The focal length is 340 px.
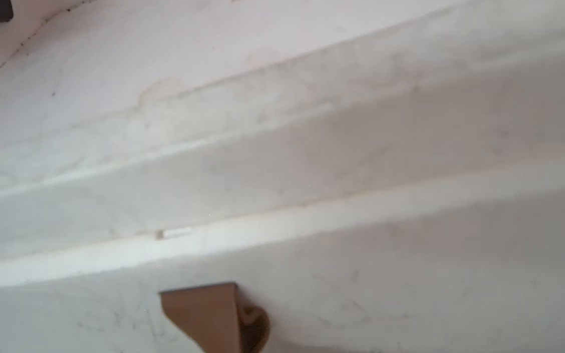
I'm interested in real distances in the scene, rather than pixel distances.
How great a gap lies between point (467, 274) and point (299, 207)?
1.75 inches

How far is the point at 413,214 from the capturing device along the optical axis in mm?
68

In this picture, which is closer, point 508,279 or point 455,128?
point 455,128

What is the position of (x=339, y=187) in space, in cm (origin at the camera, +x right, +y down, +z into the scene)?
(1.0, 0.2, 6.7)

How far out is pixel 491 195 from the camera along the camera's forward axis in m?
0.066

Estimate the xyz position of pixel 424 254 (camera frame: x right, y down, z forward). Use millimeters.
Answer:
(30, 16, 77)

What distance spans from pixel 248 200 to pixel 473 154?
0.041m

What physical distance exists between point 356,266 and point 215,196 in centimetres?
3.6

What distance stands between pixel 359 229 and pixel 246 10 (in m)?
0.083

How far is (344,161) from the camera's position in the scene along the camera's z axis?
0.063 metres

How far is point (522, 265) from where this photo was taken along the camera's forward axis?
0.267 feet

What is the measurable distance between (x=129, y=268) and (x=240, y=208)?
0.100 feet

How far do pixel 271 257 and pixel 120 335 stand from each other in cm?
6.4

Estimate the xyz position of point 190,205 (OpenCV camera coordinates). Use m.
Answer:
(-0.020, 0.006, 0.069)

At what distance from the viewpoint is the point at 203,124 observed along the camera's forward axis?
2.37 inches

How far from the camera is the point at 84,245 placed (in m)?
0.076

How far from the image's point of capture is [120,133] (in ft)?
0.209

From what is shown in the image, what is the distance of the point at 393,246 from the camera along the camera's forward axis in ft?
0.245

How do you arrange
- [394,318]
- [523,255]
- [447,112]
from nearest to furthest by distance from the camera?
[447,112]
[523,255]
[394,318]

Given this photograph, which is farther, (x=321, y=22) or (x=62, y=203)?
(x=321, y=22)

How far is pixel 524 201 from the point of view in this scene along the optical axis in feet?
0.220

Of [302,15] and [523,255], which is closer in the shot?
[523,255]

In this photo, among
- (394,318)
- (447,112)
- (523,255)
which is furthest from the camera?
(394,318)
